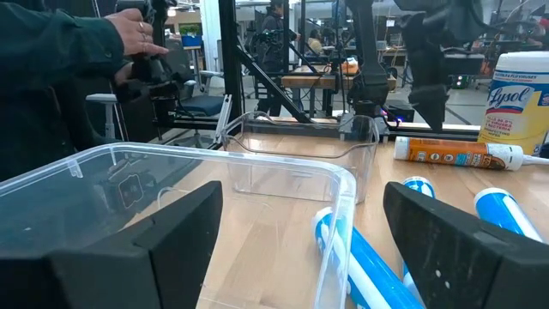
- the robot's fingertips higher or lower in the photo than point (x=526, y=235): Higher
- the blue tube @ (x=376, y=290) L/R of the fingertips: Right
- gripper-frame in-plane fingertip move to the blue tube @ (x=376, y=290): Right by 8 cm, down by 14 cm
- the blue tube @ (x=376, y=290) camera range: 24 cm
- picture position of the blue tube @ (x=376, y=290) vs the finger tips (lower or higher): Lower
